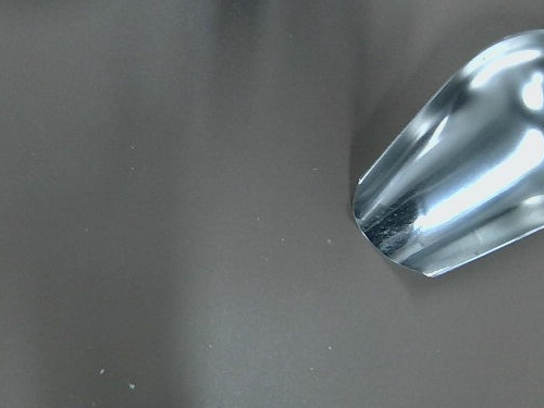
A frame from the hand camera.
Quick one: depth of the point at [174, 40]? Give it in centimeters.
Depth: 27.8 centimeters.
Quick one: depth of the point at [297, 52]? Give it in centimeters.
Depth: 28.3 centimeters.
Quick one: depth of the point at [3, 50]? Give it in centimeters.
Depth: 27.2 centimeters.
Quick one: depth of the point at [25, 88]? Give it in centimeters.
Depth: 27.4 centimeters.
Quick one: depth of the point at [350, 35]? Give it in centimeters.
Depth: 28.4 centimeters.
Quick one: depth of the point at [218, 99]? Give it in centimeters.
Depth: 28.2 centimeters.
